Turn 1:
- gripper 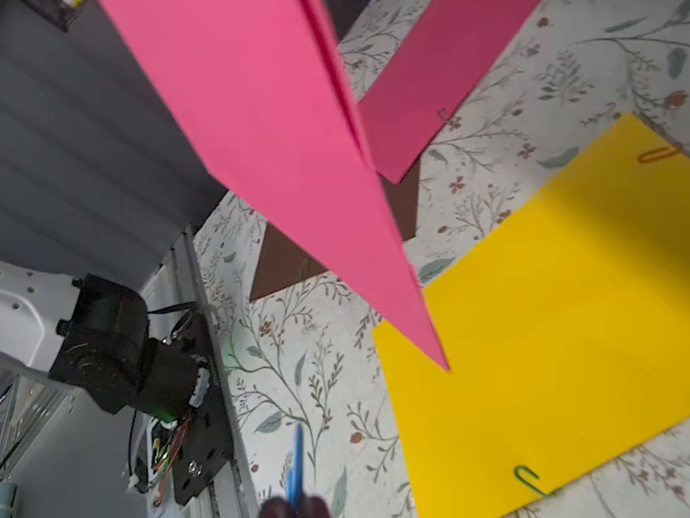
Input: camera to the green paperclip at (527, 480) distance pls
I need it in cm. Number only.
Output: 27.3
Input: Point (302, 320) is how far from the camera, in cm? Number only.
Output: 46.7
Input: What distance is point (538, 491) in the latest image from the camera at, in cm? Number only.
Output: 26.4
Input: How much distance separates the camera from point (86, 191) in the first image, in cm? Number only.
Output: 71.2
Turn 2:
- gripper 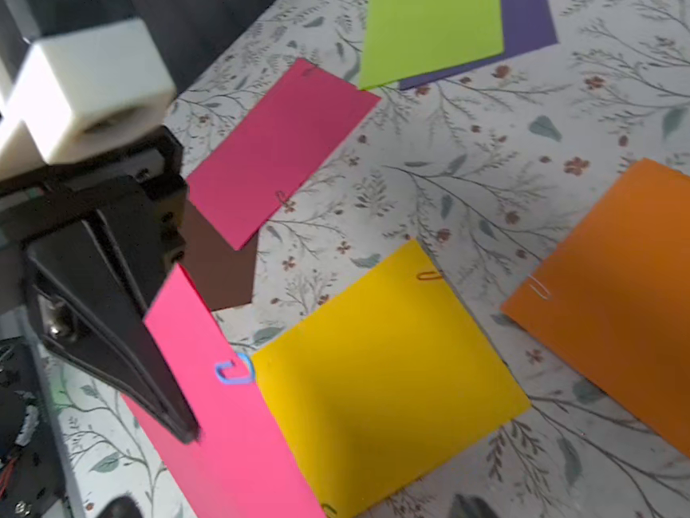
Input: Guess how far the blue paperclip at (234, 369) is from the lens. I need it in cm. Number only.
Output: 15.5
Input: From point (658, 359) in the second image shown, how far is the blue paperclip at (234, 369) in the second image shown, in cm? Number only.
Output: 28.3
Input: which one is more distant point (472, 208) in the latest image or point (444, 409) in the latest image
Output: point (472, 208) in the latest image
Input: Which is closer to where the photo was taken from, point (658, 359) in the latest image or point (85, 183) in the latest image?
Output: point (85, 183) in the latest image
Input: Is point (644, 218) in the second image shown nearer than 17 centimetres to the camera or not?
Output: no
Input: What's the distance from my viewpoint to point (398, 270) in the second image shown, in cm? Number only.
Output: 43.5
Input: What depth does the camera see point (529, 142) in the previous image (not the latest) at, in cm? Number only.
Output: 37.4
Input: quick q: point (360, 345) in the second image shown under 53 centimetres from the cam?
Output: yes
